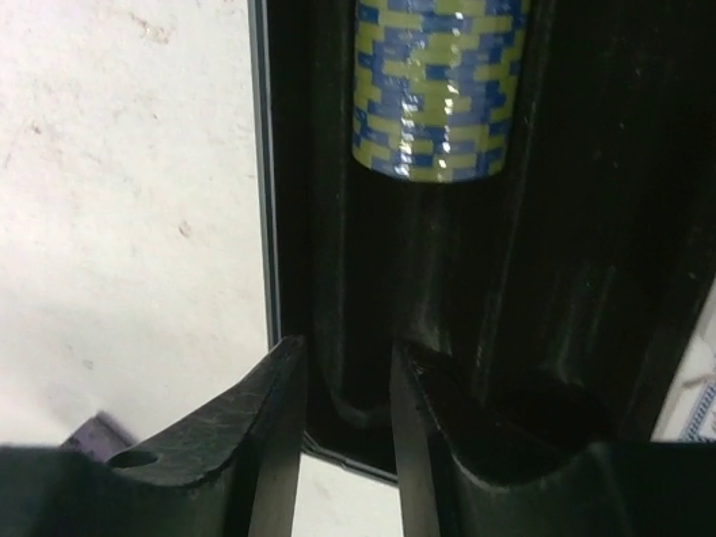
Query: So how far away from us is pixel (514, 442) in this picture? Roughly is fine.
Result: I'd estimate 3 inches.
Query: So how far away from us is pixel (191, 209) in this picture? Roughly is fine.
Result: I'd estimate 9 inches.
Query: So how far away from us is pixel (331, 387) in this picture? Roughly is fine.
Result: I'd estimate 7 inches.
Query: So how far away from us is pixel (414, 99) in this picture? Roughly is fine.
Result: I'd estimate 5 inches.
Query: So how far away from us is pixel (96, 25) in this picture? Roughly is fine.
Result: I'd estimate 8 inches.
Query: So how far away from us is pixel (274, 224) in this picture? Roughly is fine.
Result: I'd estimate 6 inches.
